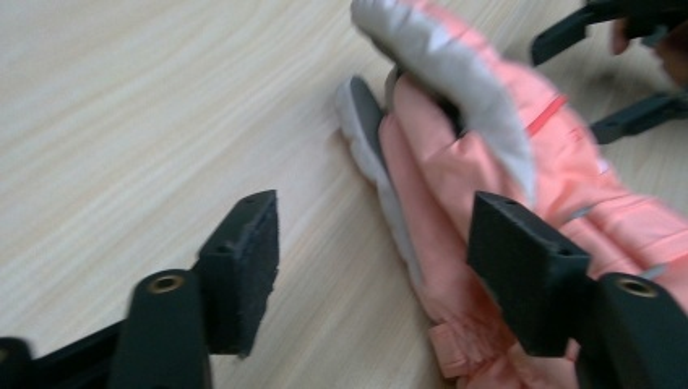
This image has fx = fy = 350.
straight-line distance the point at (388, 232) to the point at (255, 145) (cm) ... 9.3
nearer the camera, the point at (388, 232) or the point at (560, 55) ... point at (388, 232)
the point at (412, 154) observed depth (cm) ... 16.6
